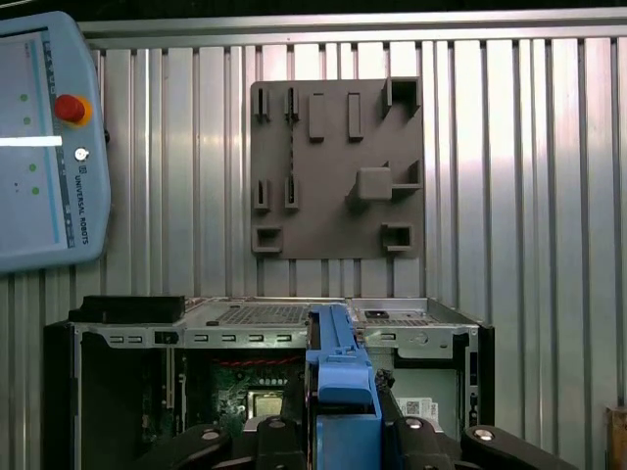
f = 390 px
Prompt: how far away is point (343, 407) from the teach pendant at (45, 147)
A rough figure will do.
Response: 483 mm.

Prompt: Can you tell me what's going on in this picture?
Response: A gripper with a blue part between its fingers is over an open computer case, with a grey holder and a Universal Robots control tablet on a ridged metal surface.

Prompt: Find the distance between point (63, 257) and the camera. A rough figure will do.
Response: 445 mm.

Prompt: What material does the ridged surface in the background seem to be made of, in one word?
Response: Metal

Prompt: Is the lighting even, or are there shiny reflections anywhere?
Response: Shiny reflections on the metal

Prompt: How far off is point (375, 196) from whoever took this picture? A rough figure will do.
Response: 330 mm.

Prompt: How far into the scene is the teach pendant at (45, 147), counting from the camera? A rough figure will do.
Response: 448 mm.

